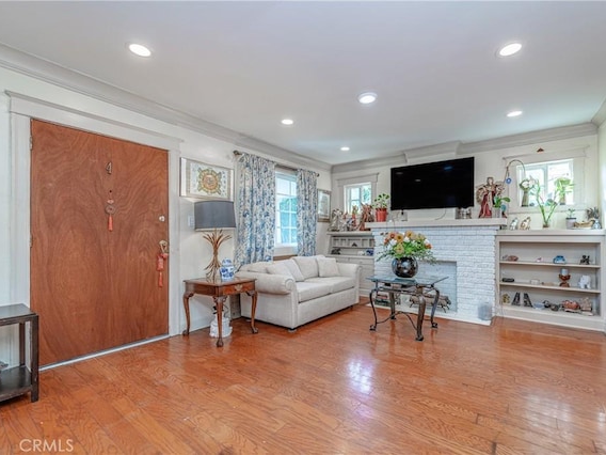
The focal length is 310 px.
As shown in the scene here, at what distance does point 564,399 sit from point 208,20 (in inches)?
136

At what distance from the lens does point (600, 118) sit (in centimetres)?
344

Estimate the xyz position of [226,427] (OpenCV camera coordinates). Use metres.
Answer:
(-0.45, 1.18, 1.85)

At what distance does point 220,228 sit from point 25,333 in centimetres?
182

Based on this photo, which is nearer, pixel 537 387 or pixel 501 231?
pixel 537 387

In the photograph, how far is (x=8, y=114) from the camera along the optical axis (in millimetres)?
2503

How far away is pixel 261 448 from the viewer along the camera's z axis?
1667mm

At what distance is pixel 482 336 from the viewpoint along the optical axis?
334 centimetres

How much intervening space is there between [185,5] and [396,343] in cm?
330

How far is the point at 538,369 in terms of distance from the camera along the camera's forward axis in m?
2.50

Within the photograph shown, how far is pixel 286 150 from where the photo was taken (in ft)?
16.4

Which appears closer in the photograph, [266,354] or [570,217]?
[266,354]

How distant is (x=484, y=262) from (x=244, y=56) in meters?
3.82

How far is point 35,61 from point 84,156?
763 mm

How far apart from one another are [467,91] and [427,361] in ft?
8.35

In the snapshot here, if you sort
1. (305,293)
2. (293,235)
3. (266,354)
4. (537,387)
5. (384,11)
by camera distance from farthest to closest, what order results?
(293,235), (305,293), (266,354), (537,387), (384,11)

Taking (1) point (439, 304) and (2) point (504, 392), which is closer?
(2) point (504, 392)

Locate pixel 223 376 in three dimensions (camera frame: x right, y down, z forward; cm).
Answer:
(-63, 119, 252)

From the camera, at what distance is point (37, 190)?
104 inches

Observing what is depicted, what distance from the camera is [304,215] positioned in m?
5.31

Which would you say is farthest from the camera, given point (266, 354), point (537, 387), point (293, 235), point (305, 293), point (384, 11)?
point (293, 235)

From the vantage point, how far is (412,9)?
1.84 metres

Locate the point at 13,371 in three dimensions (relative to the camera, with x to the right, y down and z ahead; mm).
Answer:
(-2113, 1051, 2382)
